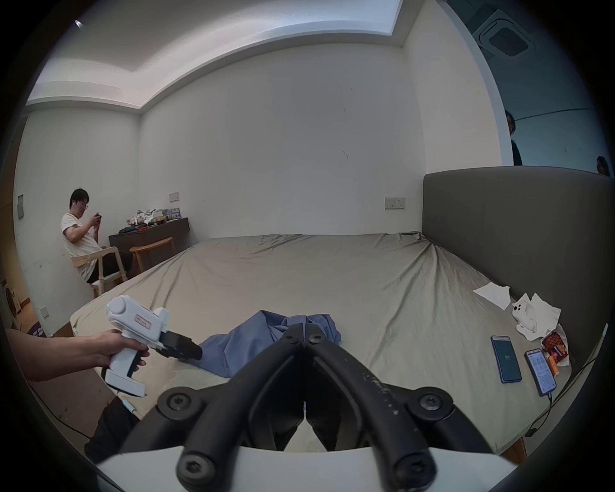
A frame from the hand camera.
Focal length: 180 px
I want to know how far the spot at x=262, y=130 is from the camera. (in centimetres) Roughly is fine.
131cm

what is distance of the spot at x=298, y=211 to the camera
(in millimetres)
1477mm

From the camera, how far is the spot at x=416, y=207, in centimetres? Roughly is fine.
132cm

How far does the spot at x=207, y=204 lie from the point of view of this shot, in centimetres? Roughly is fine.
157cm

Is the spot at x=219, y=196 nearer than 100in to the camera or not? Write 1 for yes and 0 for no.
1

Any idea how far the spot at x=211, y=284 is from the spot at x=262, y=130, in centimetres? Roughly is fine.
130cm

